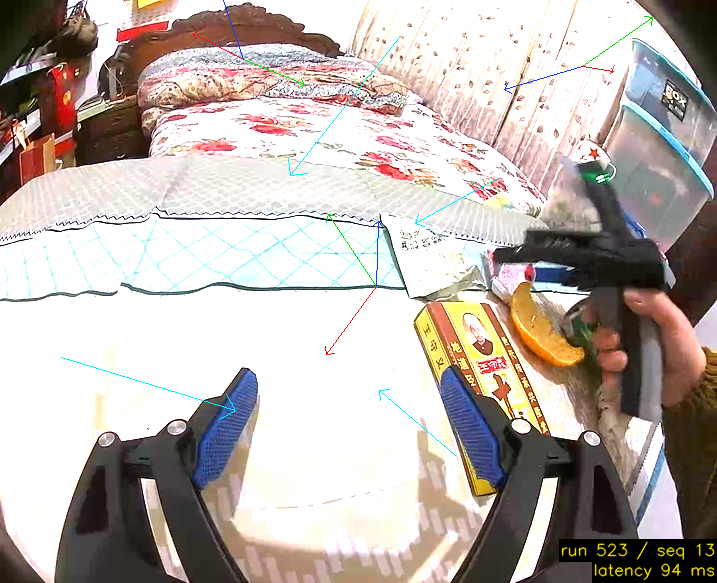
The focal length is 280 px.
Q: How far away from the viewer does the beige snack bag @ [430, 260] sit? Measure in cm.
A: Roughly 22.4 centimeters.
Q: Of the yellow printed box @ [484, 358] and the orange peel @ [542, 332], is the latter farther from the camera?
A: Yes.
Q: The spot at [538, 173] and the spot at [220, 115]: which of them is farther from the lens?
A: The spot at [538, 173].
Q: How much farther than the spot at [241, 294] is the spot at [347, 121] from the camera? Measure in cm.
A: Roughly 71.3 centimeters.
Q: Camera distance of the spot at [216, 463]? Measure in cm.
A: Roughly 6.8 centimeters.
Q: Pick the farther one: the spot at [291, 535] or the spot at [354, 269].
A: The spot at [354, 269].
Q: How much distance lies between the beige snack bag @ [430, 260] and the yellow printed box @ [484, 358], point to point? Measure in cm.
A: Roughly 10.1 centimeters.
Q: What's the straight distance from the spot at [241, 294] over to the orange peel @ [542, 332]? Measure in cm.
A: Roughly 24.9 centimeters.
